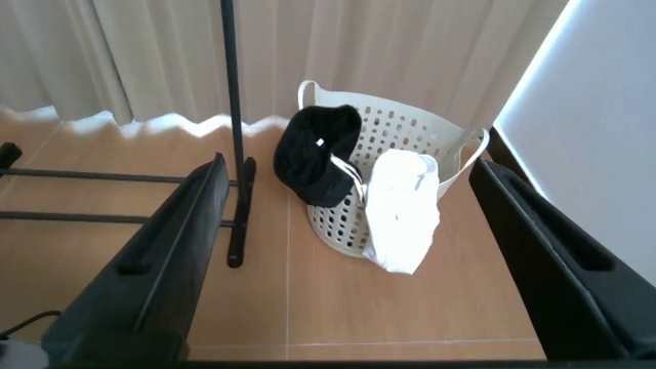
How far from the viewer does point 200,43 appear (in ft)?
3.571

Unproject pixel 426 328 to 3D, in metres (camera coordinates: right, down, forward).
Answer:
(0.261, 0.372, 0.859)

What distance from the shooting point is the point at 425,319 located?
875 mm

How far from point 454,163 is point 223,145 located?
0.813 m

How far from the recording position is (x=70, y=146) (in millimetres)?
1139

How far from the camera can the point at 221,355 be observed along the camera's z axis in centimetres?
74.2

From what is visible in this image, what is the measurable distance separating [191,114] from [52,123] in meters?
0.498

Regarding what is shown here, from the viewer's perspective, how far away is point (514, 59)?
1194 mm

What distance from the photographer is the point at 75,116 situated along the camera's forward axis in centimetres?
118.8

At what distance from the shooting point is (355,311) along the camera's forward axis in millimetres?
865

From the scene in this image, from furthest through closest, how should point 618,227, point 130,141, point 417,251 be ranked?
point 130,141
point 618,227
point 417,251

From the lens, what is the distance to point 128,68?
1083 mm

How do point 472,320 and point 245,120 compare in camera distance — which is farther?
point 245,120

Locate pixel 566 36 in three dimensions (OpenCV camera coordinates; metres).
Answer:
(0.780, -0.482, 1.070)

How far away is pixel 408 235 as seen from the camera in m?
0.680

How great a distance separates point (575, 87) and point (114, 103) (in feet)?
4.977

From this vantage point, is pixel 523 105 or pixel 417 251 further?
pixel 523 105

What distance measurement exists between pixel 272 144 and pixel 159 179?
421mm

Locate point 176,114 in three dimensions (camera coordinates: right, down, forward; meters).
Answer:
(-0.577, -0.273, 1.285)

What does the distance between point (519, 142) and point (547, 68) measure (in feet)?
0.902

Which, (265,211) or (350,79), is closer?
(265,211)

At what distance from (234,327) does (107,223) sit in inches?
19.43

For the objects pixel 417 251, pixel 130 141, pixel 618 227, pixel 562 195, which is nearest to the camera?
pixel 417 251
